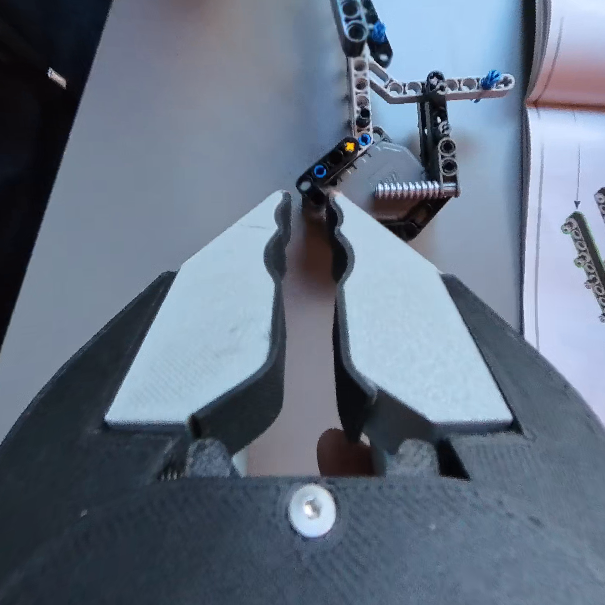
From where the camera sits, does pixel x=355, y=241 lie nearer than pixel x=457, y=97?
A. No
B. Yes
B.
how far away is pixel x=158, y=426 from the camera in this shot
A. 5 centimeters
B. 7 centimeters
B.
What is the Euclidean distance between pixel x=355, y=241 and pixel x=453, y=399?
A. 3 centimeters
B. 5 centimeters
B.
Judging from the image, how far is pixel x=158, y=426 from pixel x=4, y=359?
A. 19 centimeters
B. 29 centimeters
A.
